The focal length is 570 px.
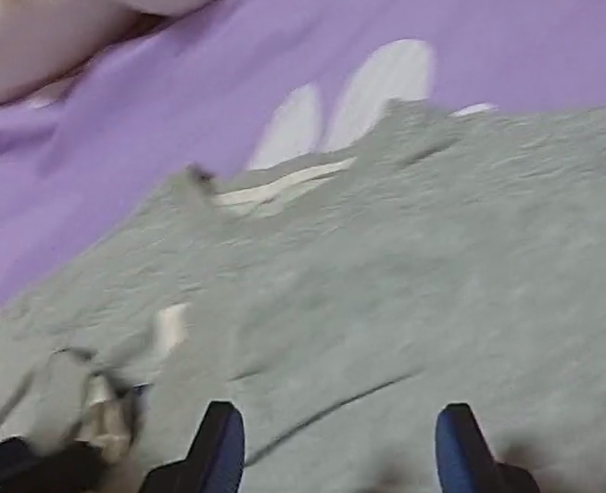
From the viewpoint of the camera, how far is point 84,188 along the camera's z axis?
45.6 cm

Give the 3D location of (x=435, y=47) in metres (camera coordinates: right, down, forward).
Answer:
(0.075, -0.117, 0.312)

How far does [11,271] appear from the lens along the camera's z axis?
44.3cm

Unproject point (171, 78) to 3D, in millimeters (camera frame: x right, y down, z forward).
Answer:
(-102, -130, 418)

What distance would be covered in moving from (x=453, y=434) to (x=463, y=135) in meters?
0.202

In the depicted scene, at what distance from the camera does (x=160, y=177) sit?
400 mm

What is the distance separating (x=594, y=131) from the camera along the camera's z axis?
0.768 ft

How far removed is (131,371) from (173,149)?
0.601 ft

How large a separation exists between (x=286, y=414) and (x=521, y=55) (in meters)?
0.217

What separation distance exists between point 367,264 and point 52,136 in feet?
1.170

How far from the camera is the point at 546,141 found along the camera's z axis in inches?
9.69

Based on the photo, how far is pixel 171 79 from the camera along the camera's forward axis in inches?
16.49

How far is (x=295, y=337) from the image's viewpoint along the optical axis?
0.834 ft

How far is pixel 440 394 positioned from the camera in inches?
7.80

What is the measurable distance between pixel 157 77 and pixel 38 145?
0.151m

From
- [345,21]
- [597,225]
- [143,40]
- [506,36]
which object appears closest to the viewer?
[597,225]

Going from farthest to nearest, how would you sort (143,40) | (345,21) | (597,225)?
(143,40)
(345,21)
(597,225)

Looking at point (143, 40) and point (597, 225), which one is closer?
point (597, 225)

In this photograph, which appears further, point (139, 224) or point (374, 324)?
point (139, 224)

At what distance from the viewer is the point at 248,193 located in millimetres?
338

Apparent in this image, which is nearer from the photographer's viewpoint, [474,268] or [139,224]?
[474,268]

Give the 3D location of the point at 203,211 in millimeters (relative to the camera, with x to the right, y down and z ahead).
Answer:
(-62, -22, 349)

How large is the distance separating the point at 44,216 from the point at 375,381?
362mm
